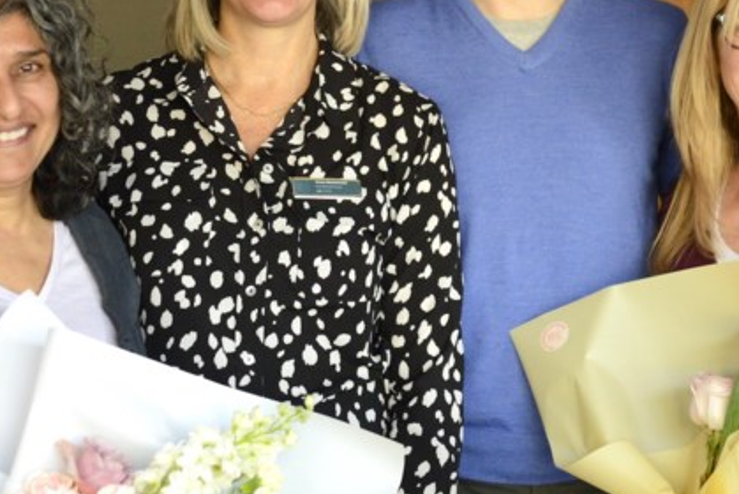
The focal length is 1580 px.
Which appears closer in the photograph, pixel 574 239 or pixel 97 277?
pixel 97 277

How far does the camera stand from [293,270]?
2.25m

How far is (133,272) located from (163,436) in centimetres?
37

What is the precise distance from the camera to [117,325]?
2120 mm

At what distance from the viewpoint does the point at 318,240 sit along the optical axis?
2276mm

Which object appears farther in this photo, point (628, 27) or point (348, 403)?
point (628, 27)

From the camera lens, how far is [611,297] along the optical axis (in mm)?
2284

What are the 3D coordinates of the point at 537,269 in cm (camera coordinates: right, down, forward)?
(27, 3, 252)

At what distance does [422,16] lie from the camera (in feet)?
8.78

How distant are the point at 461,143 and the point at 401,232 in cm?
28

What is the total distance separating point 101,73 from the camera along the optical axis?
2241 mm

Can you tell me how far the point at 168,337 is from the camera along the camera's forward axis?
223 cm

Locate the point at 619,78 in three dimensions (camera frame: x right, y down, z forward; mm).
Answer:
(418, -282, 2631)

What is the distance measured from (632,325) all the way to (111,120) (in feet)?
2.70

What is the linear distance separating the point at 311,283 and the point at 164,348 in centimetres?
23

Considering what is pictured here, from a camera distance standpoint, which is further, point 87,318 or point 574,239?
point 574,239

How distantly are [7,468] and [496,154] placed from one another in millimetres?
1027

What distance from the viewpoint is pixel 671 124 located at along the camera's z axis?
8.57ft

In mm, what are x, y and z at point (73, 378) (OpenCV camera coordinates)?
(-347, 154, 1850)

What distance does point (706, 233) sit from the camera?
241 cm

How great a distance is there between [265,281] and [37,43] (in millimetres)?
461
